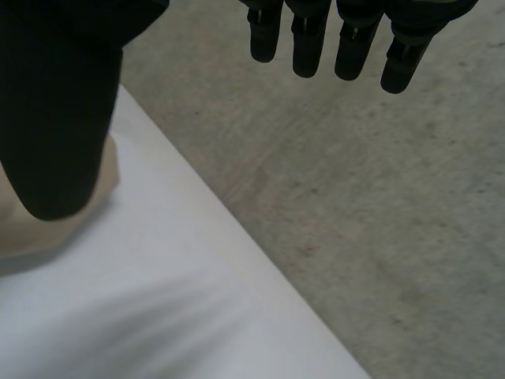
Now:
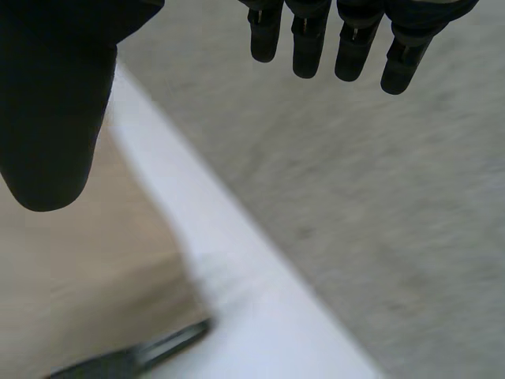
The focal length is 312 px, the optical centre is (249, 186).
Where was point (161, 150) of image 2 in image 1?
[168, 169]
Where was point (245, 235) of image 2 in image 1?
[248, 252]
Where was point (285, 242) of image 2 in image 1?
[286, 260]
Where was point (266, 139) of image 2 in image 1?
[268, 162]
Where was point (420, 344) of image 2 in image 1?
[420, 360]
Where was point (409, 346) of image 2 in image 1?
[409, 362]
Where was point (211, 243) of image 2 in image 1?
[220, 256]
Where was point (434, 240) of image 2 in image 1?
[428, 256]
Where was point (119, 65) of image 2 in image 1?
[126, 92]
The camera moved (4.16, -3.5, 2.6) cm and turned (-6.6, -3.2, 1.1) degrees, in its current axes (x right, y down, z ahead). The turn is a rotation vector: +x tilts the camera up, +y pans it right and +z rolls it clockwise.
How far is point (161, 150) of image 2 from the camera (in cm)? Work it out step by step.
Match in image 1: (168, 169)
Lens distortion: small
Corrected for the turn = (168, 169) rotated by (6.6, 3.2, -1.1) degrees = (185, 134)
Disparity in x = 185 - 161 = 24 px
Pixels from centre = 185 - 249 = -64 px
Depth = (focal length × move right - pixels from centre × move ahead) / disparity = (312 × 4.16 - (-64) × 2.6) / 24 = (1297.92 - (-166.4)) / 24 = 1464.32 / 24 = 61.0 cm
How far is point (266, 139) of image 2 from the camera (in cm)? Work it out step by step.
Match in image 1: (268, 162)
Lens distortion: small
Corrected for the turn = (268, 162) rotated by (6.6, 3.2, -1.1) degrees = (285, 125)
Disparity in x = 285 - 266 = 19 px
Pixels from centre = 285 - 249 = 36 px
Depth = (focal length × move right - pixels from centre × move ahead) / disparity = (312 × 4.16 - 36 × 2.6) / 19 = (1297.92 - 93.6) / 19 = 1204.32 / 19 = 63.4 cm
